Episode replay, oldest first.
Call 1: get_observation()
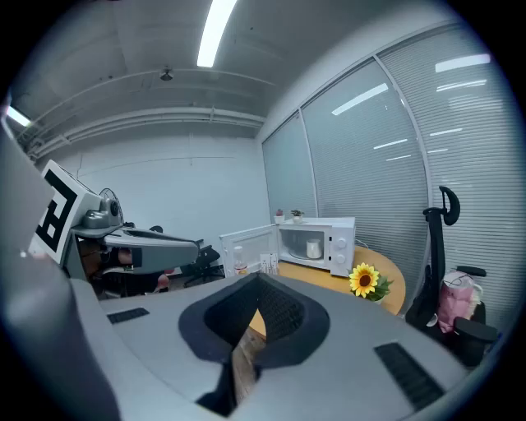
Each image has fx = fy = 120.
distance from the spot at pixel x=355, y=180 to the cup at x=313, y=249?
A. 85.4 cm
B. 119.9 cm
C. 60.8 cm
A
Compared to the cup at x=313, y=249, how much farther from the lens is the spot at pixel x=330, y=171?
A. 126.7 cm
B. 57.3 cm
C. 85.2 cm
B
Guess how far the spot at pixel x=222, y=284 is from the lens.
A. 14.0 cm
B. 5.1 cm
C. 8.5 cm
C
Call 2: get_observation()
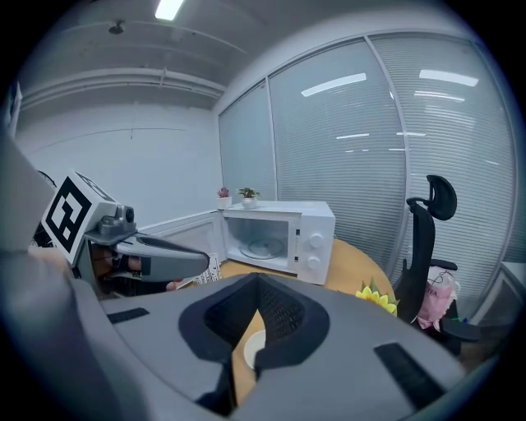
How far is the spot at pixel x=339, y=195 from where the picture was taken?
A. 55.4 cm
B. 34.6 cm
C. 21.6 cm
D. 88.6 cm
D
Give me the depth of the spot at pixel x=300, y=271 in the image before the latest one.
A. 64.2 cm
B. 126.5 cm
A
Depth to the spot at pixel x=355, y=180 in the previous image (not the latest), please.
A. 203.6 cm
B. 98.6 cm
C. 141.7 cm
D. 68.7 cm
B
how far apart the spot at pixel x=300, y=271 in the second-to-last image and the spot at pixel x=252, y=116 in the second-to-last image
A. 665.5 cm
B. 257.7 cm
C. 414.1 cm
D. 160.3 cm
B
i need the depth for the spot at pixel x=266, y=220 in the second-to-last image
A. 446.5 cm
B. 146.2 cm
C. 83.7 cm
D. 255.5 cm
D
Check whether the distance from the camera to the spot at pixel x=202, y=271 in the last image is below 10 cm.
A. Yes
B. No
B
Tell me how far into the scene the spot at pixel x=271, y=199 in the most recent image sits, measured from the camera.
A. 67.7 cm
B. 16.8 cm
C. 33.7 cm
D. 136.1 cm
D
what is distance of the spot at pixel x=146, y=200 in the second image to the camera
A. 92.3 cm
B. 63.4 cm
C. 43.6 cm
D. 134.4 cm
D
